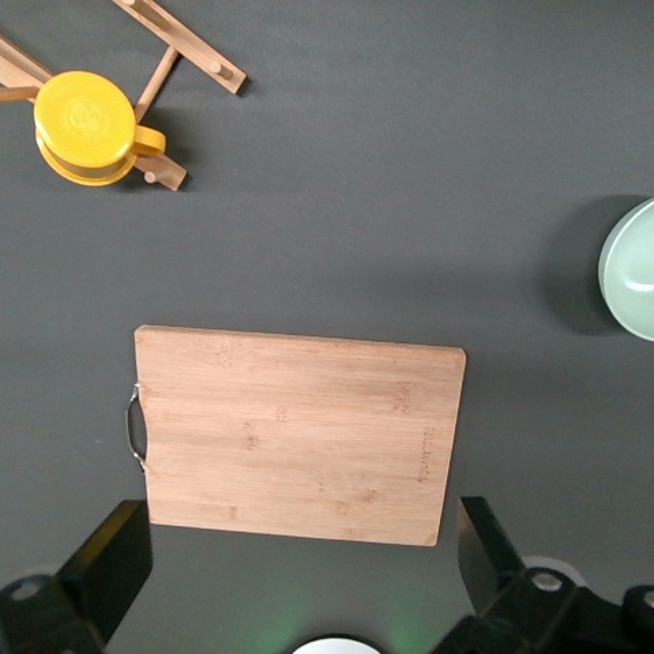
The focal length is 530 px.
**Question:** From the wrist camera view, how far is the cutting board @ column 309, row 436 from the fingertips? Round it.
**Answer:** 0.39 m.

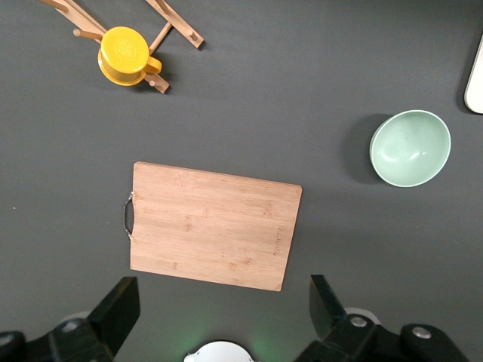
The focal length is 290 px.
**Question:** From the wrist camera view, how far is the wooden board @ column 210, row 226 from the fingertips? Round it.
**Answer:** 0.43 m.

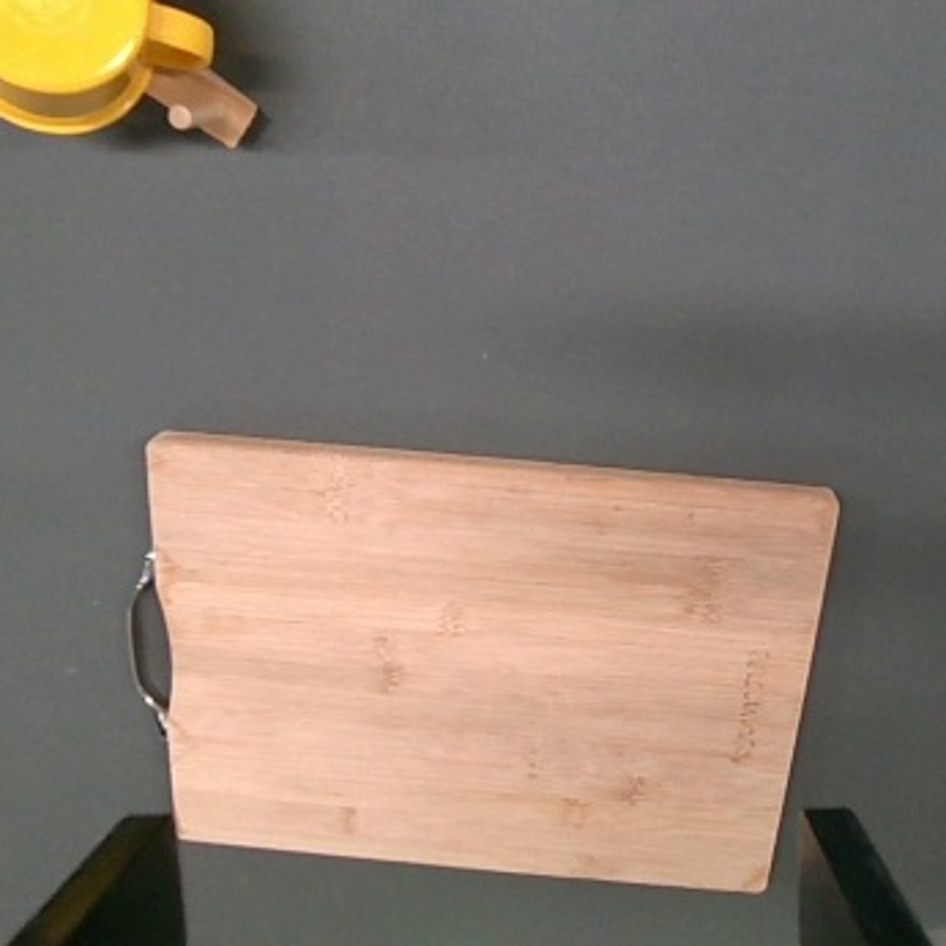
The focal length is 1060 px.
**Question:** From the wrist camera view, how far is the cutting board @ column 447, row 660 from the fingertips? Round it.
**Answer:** 0.38 m.

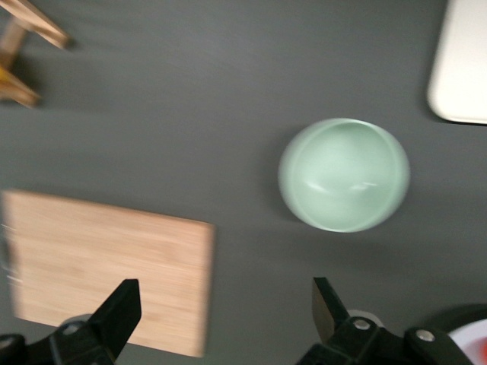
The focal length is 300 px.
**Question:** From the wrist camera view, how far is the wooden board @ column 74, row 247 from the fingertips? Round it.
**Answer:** 0.40 m.

